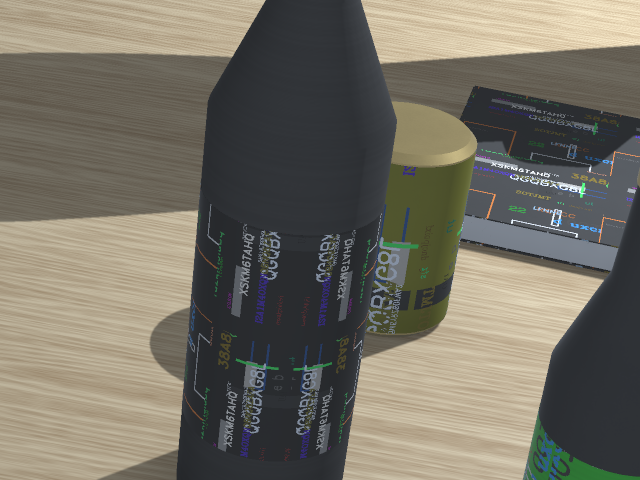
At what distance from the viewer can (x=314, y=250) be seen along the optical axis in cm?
57.5

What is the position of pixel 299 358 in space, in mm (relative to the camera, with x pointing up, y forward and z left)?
(-48, 600, 8)

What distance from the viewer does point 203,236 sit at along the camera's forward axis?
0.60 m

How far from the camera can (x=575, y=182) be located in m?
0.95

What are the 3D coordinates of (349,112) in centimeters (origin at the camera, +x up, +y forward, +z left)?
(4.8, 55.7, -1.1)

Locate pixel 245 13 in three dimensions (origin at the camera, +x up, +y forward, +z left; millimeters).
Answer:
(186, 1208, 61)

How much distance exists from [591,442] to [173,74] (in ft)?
2.06

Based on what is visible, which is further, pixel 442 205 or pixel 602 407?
pixel 442 205

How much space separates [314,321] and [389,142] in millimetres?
79

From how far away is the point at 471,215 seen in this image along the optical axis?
0.89 m

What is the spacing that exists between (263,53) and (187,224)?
1.102ft

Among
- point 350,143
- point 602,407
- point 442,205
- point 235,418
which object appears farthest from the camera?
point 442,205

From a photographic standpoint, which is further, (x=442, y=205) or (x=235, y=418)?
(x=442, y=205)

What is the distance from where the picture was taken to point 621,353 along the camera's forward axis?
0.51 meters

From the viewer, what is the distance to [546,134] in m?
1.01

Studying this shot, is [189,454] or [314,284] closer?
[314,284]

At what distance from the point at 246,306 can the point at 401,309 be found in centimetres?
20.7

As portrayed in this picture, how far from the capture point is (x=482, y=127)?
1.01 meters

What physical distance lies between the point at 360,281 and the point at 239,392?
0.07 meters

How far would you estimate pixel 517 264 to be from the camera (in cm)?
88.5

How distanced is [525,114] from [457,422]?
36.3 centimetres

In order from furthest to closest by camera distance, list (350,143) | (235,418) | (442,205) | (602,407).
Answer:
1. (442,205)
2. (235,418)
3. (350,143)
4. (602,407)

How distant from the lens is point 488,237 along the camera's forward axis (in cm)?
89.9
